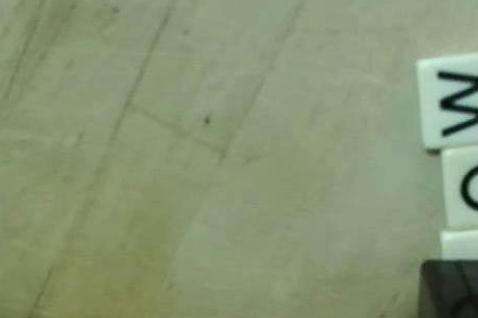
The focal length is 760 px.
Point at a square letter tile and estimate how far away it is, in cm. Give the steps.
Location: (462, 79)
Endpoints: (459, 55), (469, 144)
Apparent span = sqrt((469 - 459)**2 + (144 - 55)**2) = 90 px
Physical span ~ 1.9 cm
Depth = focal length * physical span / apparent span = 760 * 1.9 / 90 = 16.0 cm
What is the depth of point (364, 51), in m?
0.159
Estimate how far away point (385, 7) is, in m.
0.156
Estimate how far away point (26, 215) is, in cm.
17.0
